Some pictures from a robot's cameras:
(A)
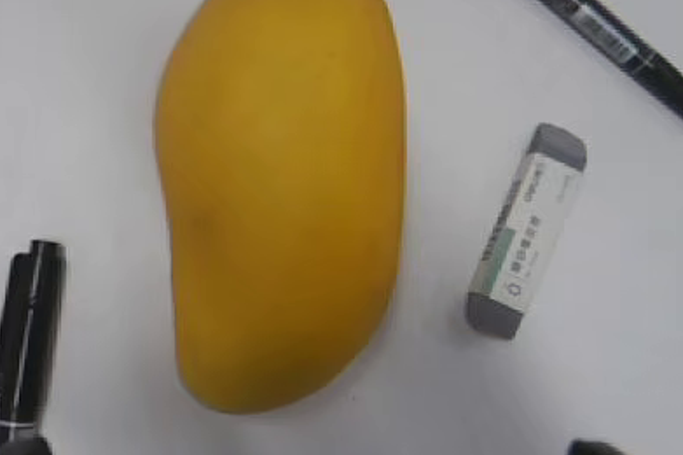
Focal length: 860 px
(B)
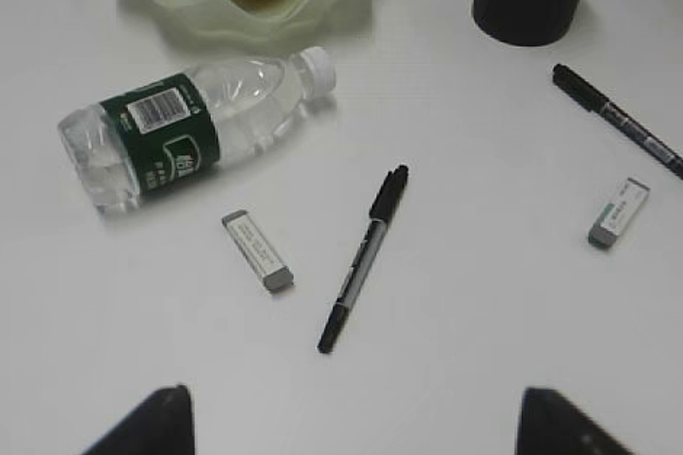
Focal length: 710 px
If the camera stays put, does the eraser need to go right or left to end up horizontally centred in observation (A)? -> Left
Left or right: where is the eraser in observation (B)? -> Right
